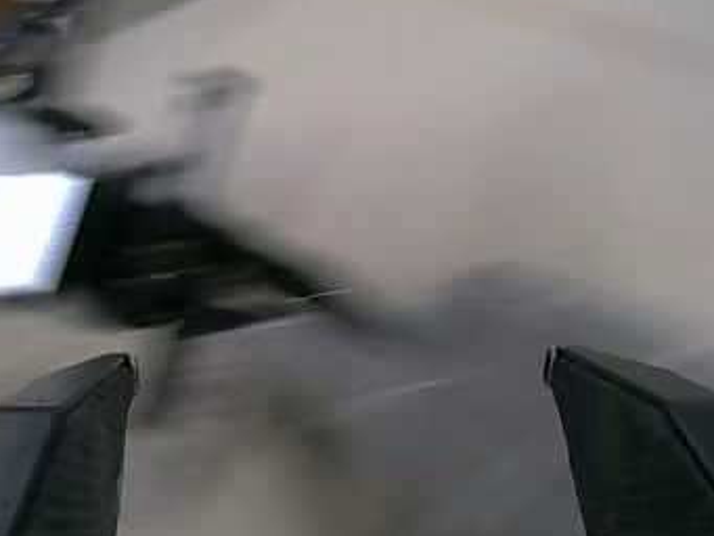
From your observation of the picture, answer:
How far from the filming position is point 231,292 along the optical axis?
0.25 m

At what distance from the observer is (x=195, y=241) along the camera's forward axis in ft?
0.81

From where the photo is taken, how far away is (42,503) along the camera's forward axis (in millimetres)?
65

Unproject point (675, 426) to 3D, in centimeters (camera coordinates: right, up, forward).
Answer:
(2.8, -1.4, 7.4)

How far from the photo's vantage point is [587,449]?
9.4 centimetres

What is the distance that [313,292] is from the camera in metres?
0.26

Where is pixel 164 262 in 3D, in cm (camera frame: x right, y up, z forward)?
(-5.7, 0.2, 24.4)

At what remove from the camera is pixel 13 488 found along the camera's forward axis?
6.4cm

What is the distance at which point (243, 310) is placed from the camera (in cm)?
25.9

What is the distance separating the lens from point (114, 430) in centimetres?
9.0

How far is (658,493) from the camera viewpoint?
0.07 meters
